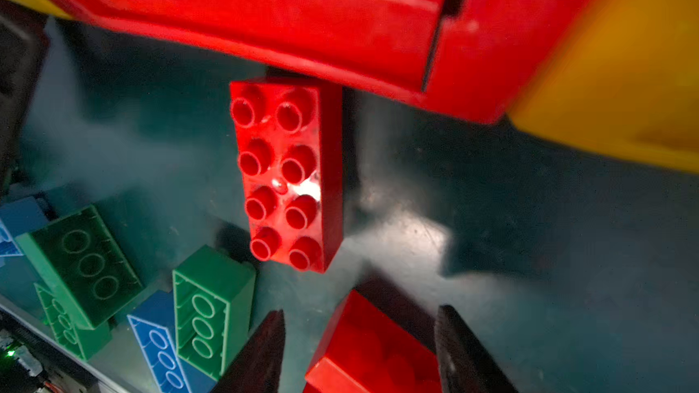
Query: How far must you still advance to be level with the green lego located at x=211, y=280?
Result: About 3.1 centimeters.
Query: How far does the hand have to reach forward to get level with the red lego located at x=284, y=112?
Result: About 1.7 centimeters.
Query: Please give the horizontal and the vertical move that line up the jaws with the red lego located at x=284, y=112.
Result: Left 1.7 centimeters; up 6.6 centimeters.
